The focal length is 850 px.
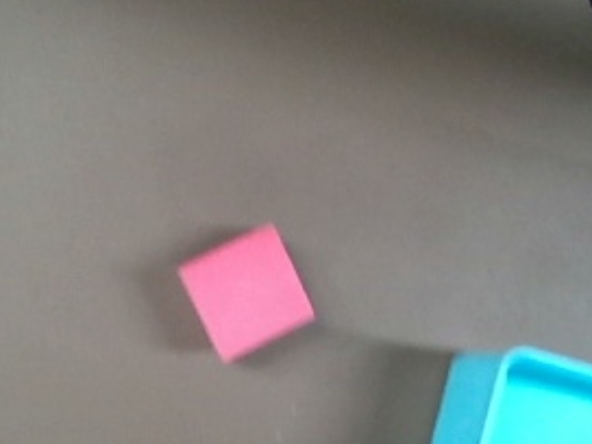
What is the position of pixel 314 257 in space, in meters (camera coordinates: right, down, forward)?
(0.012, 0.024, 0.553)

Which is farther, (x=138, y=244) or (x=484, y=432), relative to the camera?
(x=138, y=244)

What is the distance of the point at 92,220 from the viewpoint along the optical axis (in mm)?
529

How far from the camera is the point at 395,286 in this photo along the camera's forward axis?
0.56 meters

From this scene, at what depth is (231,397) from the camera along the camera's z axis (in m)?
0.54

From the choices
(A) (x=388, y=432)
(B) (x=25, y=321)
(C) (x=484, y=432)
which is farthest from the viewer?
(A) (x=388, y=432)

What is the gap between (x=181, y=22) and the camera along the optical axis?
547 mm

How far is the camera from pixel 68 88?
1.746 feet

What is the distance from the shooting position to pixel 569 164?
1.927ft

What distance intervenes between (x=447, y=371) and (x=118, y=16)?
1.034 feet

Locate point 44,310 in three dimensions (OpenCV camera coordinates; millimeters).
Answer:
(-158, 56, 521)

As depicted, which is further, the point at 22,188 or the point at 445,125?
the point at 445,125

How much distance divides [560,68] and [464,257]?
0.480 ft

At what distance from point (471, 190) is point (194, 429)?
0.24 metres

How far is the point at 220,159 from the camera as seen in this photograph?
21.49 inches

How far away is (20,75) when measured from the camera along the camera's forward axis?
52.8cm

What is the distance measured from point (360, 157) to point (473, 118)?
83 millimetres

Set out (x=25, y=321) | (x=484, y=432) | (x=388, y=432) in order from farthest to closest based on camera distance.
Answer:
(x=388, y=432), (x=25, y=321), (x=484, y=432)

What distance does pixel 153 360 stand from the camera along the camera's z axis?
0.53 meters

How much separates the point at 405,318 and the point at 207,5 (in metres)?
0.24

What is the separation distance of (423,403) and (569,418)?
105 mm

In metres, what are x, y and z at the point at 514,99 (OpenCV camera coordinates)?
(0.148, -0.082, 0.583)

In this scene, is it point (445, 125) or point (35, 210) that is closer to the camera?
point (35, 210)
